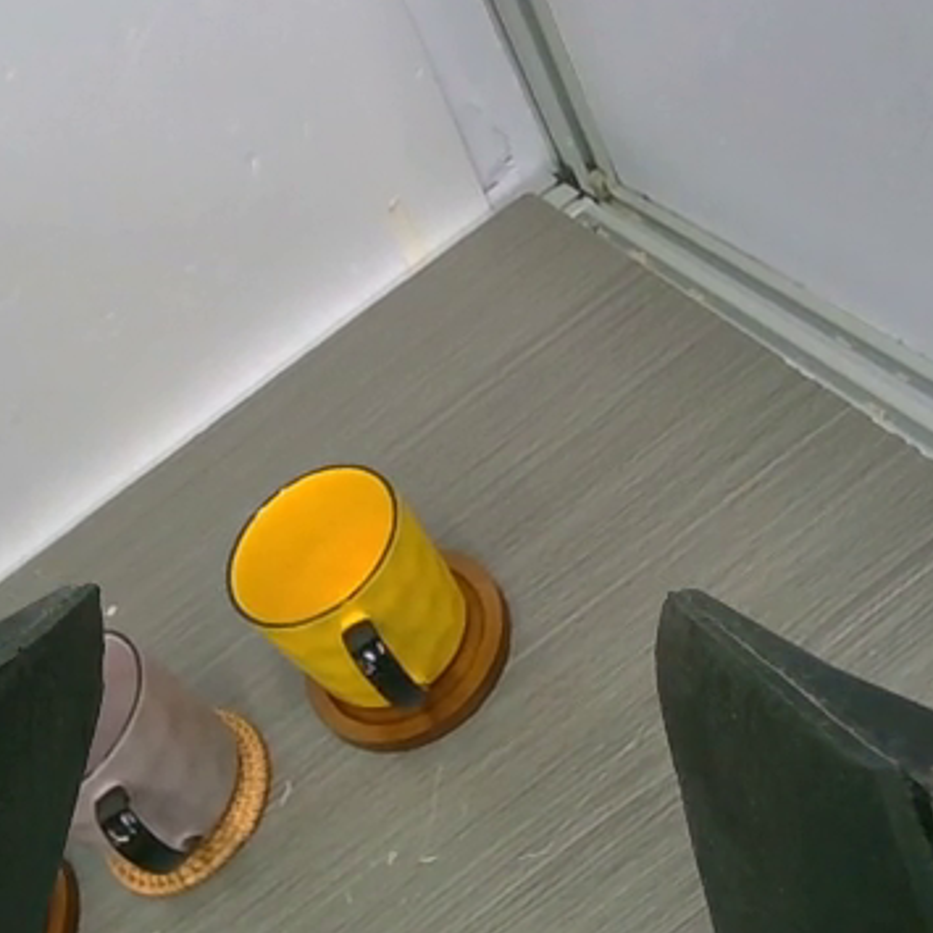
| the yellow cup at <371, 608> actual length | 4.5 inches. |
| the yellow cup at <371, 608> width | 3.2 inches. |
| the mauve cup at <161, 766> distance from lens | 17.8 inches. |
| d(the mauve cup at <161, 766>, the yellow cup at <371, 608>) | 4.7 inches. |
